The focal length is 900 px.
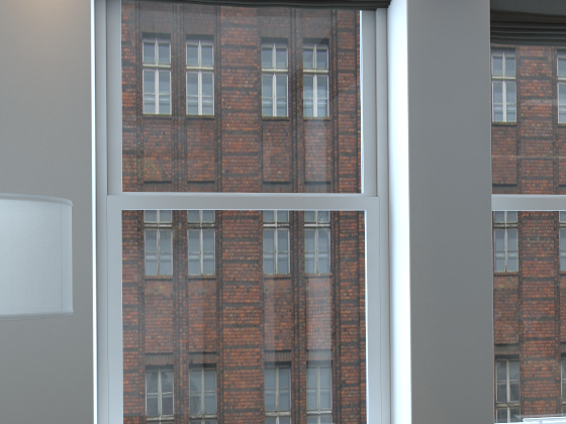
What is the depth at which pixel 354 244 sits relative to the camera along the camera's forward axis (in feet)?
14.2

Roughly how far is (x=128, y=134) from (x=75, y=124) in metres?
0.43

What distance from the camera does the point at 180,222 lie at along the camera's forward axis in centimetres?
421

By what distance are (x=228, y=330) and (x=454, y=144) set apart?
1.36 m

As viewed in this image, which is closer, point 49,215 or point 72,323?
point 49,215

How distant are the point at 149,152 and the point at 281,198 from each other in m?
0.66

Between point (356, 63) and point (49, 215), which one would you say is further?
point (356, 63)

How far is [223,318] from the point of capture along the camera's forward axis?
421 centimetres

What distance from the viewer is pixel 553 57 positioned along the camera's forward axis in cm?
460

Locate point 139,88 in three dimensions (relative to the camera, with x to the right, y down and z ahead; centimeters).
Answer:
(-67, -58, 425)

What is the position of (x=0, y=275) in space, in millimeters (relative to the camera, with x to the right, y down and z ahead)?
(-811, 182, 2591)

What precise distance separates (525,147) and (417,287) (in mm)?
1050

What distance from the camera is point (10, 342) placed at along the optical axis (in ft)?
12.2

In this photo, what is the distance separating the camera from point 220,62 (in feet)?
14.2

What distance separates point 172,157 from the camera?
4.26 meters

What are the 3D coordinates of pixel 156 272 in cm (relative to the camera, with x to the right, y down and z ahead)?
(-59, 28, 418)

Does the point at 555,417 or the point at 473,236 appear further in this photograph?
the point at 555,417

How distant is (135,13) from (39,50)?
611 mm

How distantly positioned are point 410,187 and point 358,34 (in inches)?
34.5

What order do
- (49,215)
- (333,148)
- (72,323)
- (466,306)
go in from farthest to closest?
1. (333,148)
2. (466,306)
3. (72,323)
4. (49,215)

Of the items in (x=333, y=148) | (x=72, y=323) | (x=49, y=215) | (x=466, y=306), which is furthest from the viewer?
(x=333, y=148)

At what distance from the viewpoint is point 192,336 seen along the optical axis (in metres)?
4.18

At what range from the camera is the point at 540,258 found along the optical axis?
177 inches
